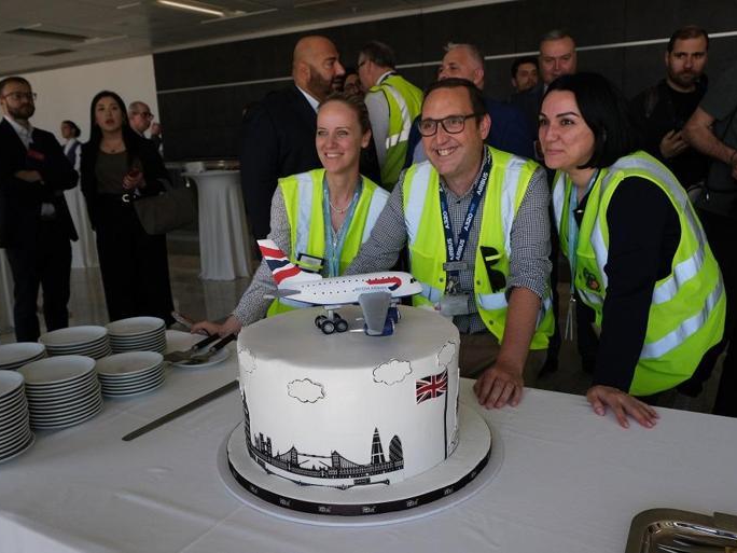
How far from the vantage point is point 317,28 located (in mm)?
10643

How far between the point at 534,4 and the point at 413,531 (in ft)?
29.7

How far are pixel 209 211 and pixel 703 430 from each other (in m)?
5.37

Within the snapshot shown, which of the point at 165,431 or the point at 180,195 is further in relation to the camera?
the point at 180,195

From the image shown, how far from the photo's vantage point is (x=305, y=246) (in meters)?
1.97

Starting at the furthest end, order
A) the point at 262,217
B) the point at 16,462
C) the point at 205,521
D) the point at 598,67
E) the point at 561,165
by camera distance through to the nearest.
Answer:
the point at 598,67, the point at 262,217, the point at 561,165, the point at 16,462, the point at 205,521

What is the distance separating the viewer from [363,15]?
32.9 ft

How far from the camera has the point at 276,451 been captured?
38.2 inches

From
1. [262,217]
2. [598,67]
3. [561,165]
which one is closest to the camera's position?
[561,165]

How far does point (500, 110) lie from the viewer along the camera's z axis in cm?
276

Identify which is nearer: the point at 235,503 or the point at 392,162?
the point at 235,503

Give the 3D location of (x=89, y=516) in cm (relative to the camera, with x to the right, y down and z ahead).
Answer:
(-42, 36, 95)

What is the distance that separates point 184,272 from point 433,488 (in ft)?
19.4

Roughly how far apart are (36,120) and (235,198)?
40.3 feet

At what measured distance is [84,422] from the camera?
1.27m

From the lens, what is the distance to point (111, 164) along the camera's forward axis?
12.3 feet

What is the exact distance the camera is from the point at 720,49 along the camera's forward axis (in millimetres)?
7462

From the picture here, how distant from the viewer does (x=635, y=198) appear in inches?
57.9

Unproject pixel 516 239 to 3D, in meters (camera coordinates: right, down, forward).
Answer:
(0.40, -0.10, 1.72)

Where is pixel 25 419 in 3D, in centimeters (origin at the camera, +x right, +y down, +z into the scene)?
(-64, 27, 116)

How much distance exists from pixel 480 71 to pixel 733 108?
1.19 meters

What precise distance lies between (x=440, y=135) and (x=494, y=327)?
564 millimetres
